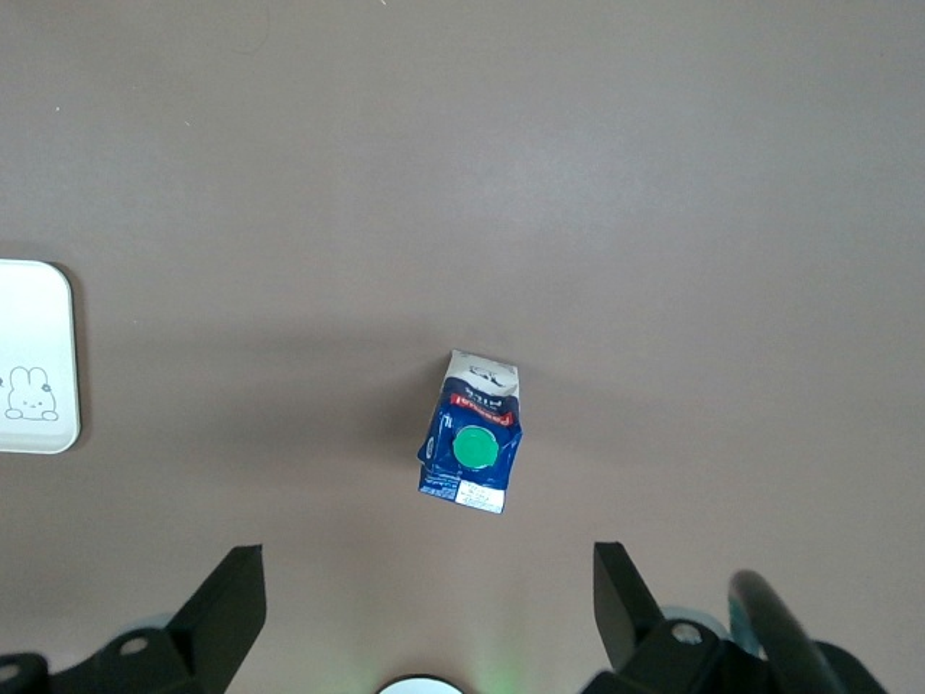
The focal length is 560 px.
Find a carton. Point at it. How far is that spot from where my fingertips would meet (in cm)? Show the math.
Where the fingertips would meet: pixel (429, 552), depth ≈ 16.4 cm
Carton: pixel (470, 433), depth ≈ 44.3 cm
Forward = object depth − fingertip depth = 44.3 − 16.4 = 27.9 cm
Right of the fingertips ≈ 1.4 cm
Down from the fingertips ≈ 0.6 cm
Straight-line distance = √(forward² + right² + down²) = √(27.9² + 1.4² + 0.6²) = 27.9 cm
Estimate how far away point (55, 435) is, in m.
0.644
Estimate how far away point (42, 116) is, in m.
0.581
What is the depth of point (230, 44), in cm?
56.5
